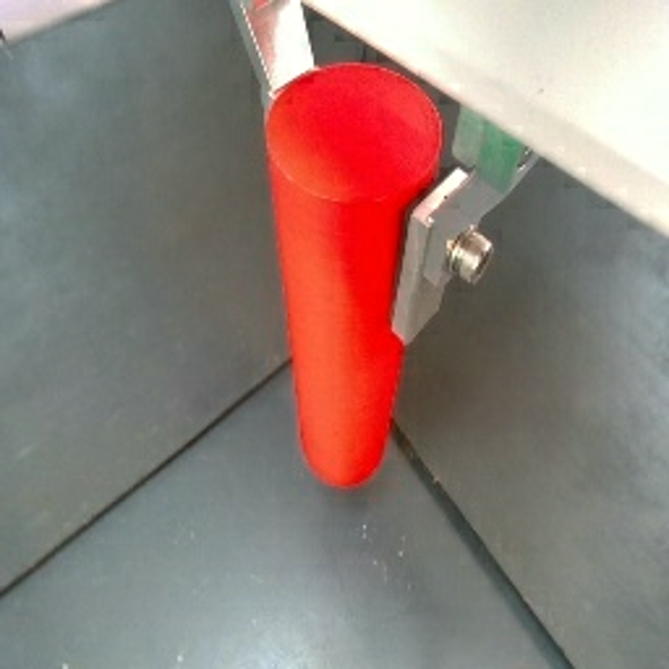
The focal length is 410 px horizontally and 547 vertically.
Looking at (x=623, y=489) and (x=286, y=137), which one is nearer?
(x=286, y=137)

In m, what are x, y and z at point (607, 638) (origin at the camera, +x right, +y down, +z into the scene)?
(0.146, 0.117, 0.210)

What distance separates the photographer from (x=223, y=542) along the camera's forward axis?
0.265 meters

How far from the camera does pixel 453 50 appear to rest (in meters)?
0.078

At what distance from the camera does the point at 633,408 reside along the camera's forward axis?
208mm

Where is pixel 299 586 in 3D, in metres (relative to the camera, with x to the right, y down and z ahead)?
(-0.017, 0.116, 0.252)

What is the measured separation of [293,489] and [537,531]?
5.89 inches

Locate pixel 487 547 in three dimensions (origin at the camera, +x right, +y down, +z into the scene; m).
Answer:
(0.098, 0.096, 0.247)

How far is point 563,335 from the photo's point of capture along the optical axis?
0.228 m

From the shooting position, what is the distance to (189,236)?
27.6cm

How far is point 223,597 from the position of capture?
0.822ft

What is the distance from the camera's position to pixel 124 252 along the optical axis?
0.261 metres

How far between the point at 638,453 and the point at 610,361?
0.037m

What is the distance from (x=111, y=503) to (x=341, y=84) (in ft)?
0.825

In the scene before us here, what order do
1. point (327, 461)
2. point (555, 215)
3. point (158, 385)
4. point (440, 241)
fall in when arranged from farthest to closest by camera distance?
1. point (158, 385)
2. point (555, 215)
3. point (327, 461)
4. point (440, 241)

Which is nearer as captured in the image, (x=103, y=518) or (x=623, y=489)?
(x=623, y=489)

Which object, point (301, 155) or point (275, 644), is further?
point (275, 644)

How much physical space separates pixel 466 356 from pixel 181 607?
0.211 meters

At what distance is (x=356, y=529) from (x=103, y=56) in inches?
10.69

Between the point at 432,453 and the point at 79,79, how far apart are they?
279 millimetres

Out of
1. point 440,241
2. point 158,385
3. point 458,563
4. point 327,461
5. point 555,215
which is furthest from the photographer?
point 158,385

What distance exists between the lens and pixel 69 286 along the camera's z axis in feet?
0.819

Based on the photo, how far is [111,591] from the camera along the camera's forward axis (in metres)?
0.254
